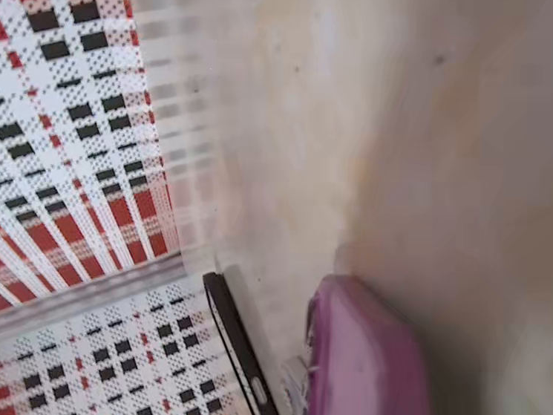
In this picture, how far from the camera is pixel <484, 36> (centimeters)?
6.1 cm
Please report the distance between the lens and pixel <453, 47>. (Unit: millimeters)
67 mm
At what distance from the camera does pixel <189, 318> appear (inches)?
34.0 in
